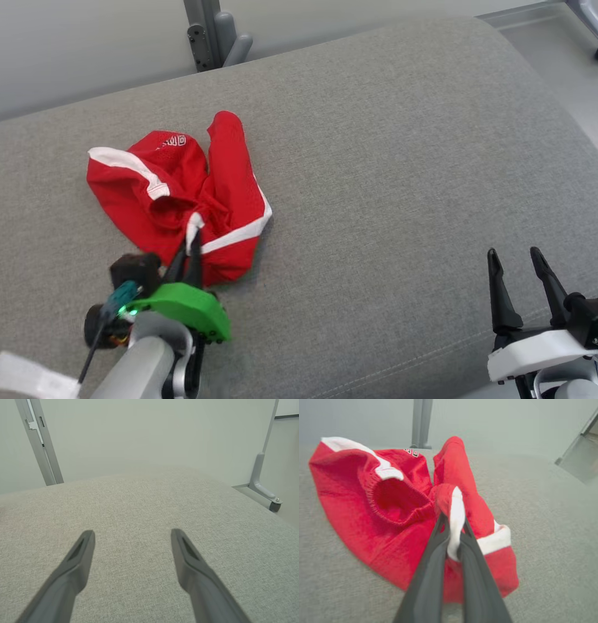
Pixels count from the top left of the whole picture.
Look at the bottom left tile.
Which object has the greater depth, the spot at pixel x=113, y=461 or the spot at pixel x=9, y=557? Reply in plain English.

Of the spot at pixel x=113, y=461 and the spot at pixel x=9, y=557, the more remote from the camera is the spot at pixel x=113, y=461.

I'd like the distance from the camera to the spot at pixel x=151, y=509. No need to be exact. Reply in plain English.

The image puts the spot at pixel x=151, y=509 at a depth of 34 cm.

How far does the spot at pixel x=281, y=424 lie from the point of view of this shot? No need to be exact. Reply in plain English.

From the viewpoint of this photo, the spot at pixel x=281, y=424 is 272 cm away.

